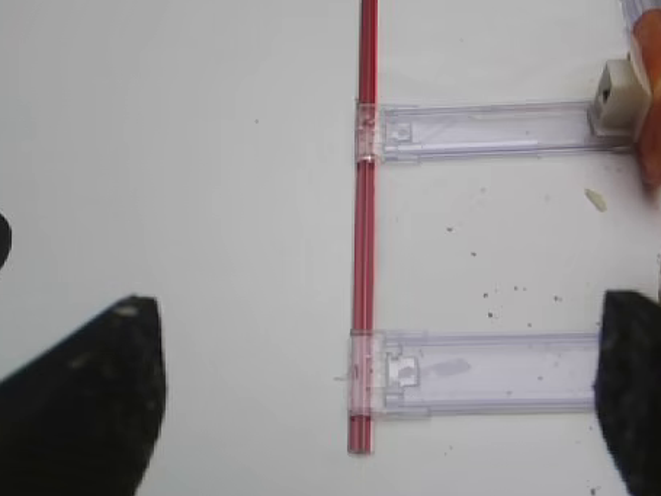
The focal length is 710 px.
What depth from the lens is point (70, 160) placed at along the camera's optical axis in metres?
0.43

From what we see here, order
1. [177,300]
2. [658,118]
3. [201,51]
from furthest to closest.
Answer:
[201,51]
[177,300]
[658,118]

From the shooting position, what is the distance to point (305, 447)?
13.00 inches

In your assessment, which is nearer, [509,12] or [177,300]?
[177,300]

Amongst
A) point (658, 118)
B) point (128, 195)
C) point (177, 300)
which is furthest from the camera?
point (128, 195)

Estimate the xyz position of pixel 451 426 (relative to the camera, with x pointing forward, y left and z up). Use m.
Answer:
(0.325, -0.054, -0.079)

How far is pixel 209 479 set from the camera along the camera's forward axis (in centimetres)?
33.0

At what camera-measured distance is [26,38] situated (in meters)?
0.48

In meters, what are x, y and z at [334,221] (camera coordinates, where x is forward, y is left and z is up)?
(0.383, -0.002, 0.014)

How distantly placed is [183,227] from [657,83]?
25.6 centimetres

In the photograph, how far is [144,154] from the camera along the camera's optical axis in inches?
16.61

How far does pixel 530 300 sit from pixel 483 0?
21.1 centimetres

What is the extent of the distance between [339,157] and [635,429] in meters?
0.31

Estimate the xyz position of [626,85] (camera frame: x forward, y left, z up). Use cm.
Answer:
(34.3, -14.8, 8.1)

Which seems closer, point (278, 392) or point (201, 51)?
point (278, 392)

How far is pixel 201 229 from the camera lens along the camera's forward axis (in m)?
0.39

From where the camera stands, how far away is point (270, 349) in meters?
0.35

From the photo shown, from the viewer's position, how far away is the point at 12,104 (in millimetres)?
456

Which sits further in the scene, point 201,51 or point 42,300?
point 201,51

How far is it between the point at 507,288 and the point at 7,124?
31.6cm

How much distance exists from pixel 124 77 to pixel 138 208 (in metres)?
0.10

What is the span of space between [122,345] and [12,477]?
0.097ft

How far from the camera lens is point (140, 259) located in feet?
1.27
